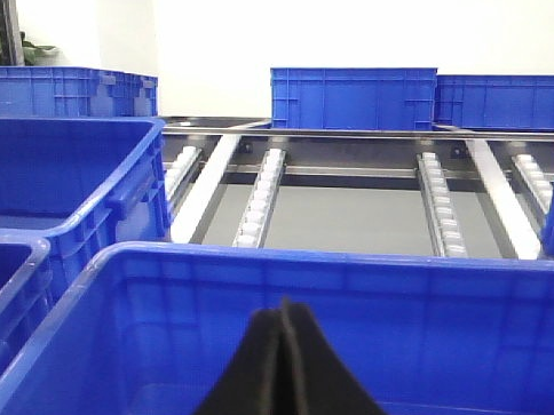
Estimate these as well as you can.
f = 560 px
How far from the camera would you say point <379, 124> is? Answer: Roughly 148.7 cm.
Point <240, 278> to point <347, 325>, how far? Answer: My estimate is 10.3 cm.
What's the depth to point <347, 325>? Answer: 50.1 cm.
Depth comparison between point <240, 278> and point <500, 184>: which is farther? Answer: Point <500, 184> sits farther back.
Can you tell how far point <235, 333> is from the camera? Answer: Approximately 52.2 cm.
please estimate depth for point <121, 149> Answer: That's 81.1 cm.
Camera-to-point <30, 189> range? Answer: 86.7 cm.
